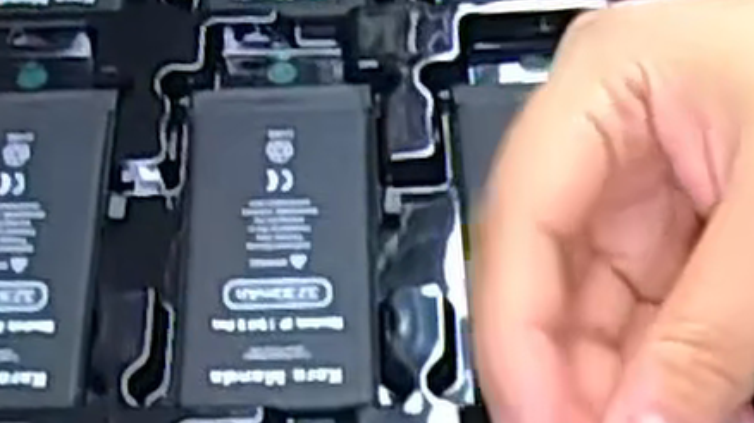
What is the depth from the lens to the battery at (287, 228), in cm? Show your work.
Edge pixels: (273, 87), (277, 410)
True size across the line of sight ≈ 7.3 cm
Apparent size = √((277 − 273)² + (410 − 87)²) = 323 px
Focal length ≈ 1370 px
Distance = focal length × true size ÷ apparent size = 1370 × 7.3 ÷ 323 = 31.0 cm
